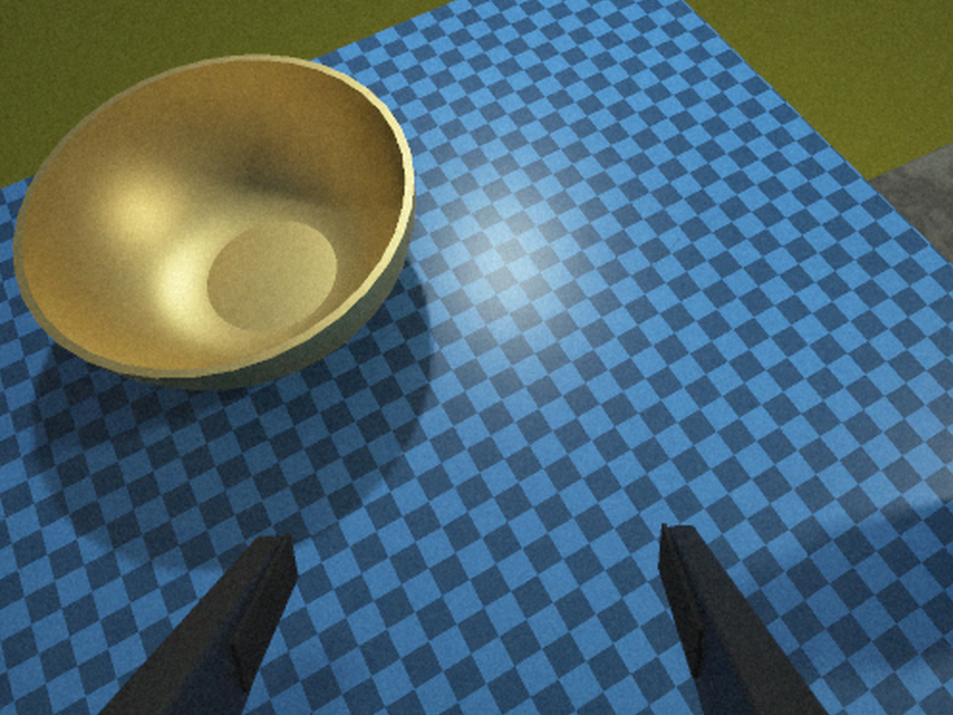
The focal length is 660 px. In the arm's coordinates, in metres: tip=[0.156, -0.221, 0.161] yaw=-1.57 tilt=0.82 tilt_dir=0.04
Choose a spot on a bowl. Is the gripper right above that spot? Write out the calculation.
Bowl: pixel (219, 223)
Going straight down, the gripper lands at: (499, 582)
Gap right in the image ≈ -0.121 m
Gap up in the image ≈ 0.152 m
Image right, in the arm's axes = (cos(yaw), sin(yaw)) = (cos(-1.57), sin(-1.57)) = (0.001, -1.000)
Image up, in the arm's axes = (-sin(yaw), cos(yaw)) = (1.000, 0.001)
Move = gap right * image right + gap up * image up = -0.121 * (0.001, -1.000) + 0.152 * (1.000, 0.001) = (0.152, 0.121) m
New position = tip + move = (0.156, -0.221) + (0.152, 0.121) = (0.308, -0.100) m
Length of the move = sqrt(0.152^2 + 0.121^2) = 0.194 m
Lined up (within 0.02 m)? 0.194 >= 0.02, so no
